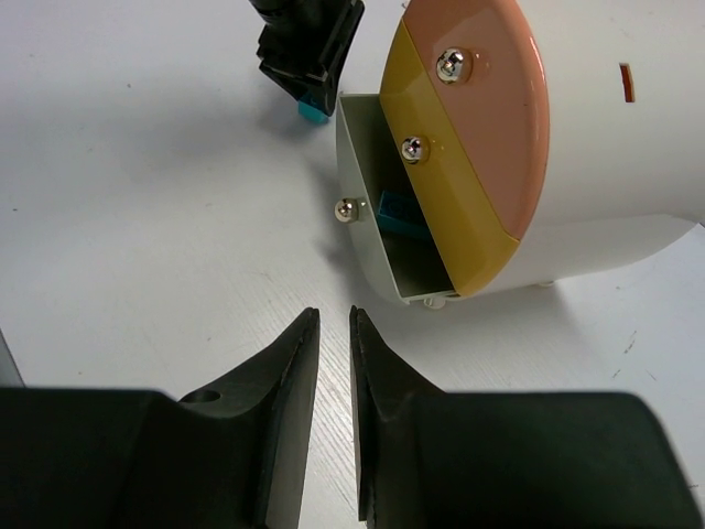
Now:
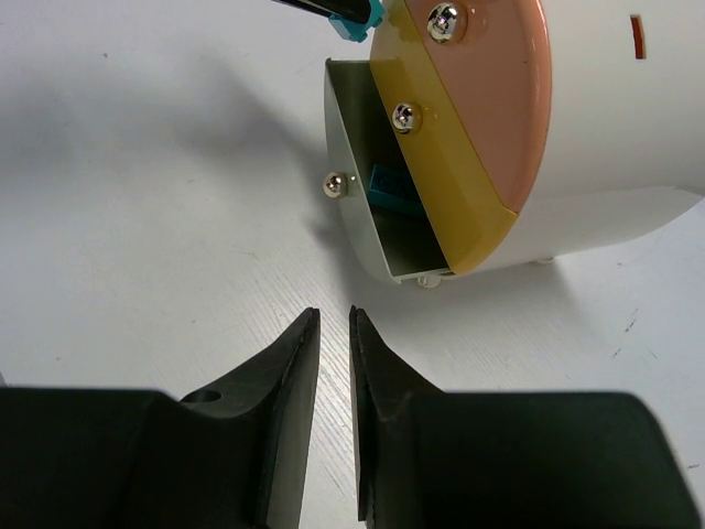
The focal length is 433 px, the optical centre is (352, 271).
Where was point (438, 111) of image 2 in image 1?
[445, 145]
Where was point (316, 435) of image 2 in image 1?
[325, 450]
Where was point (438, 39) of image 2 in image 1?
[446, 80]
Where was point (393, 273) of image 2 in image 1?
[402, 295]
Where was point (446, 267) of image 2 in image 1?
[452, 289]
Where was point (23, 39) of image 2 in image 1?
[54, 71]
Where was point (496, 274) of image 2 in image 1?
[499, 297]
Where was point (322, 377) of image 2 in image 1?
[332, 394]
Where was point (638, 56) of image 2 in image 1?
[627, 100]
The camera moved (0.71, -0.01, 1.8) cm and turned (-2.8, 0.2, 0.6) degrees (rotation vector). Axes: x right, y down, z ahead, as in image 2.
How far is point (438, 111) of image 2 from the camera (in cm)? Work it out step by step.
Match in image 1: (445, 145)
Lens distortion: small
Without the rotation = (445, 145) rotated by (2.8, -0.2, -0.6) degrees = (443, 121)
Shift in y = 121 - 111 = 10 px
Pixels from centre = 121 - 271 = -150 px
Depth = (focal length * move down - pixels from centre * move ahead) / shift = (433 * (-0.01) - (-150) * 1.8) / 10 = (-4.33 - (-270)) / 10 = 265.67 / 10 = 26.6 cm
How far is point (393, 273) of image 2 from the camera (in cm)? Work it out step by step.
Match in image 1: (402, 295)
Lens distortion: small
Without the rotation = (402, 295) rotated by (2.8, -0.2, -0.6) degrees = (401, 273)
Shift in x = 401 - 393 = 8 px, too small to triangulate
Depth by eye ~ 30.4 cm
